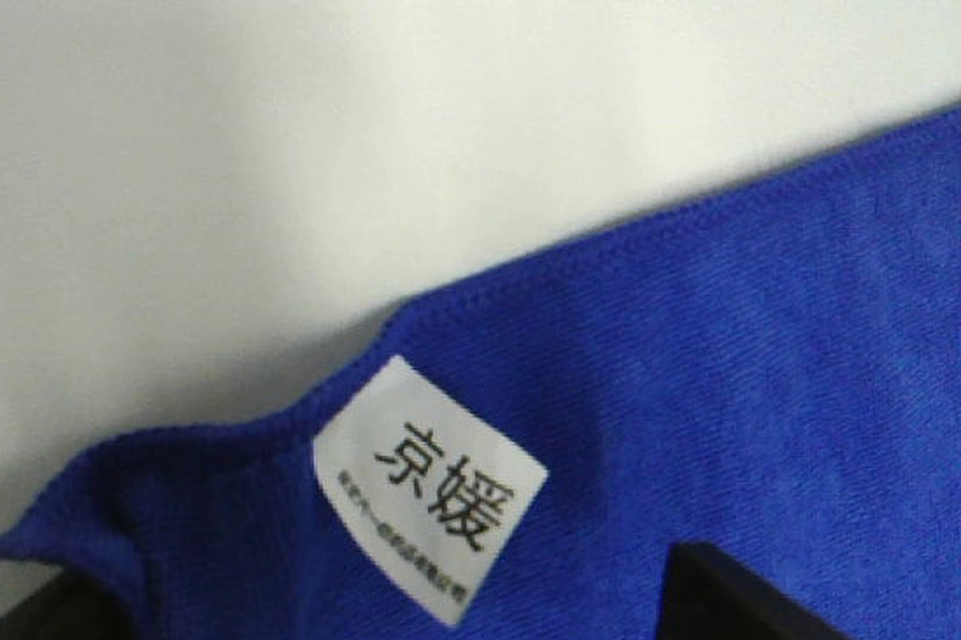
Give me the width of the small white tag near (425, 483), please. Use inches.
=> 1.3in
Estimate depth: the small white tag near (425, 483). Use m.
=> 0.131m
